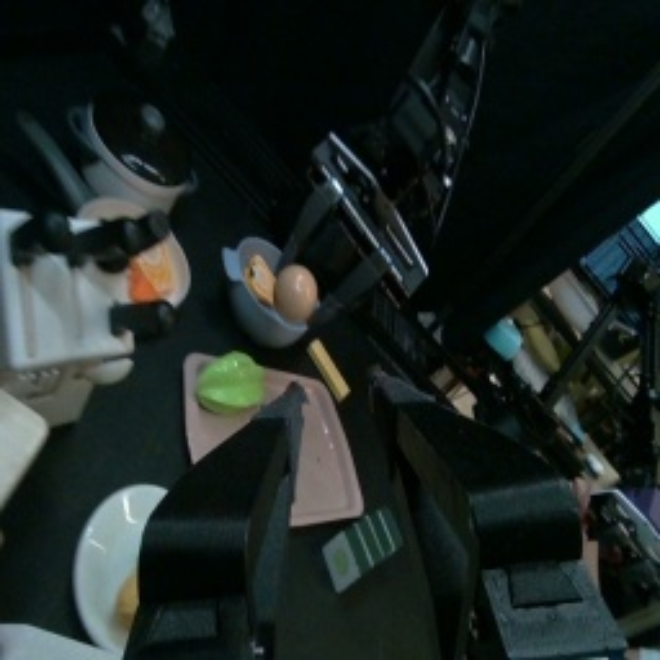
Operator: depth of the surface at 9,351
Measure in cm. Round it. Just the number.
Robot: 22
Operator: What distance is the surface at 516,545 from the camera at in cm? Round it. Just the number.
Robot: 7
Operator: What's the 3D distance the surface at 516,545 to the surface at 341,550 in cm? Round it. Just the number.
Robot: 37
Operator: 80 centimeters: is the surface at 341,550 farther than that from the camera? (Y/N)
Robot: N
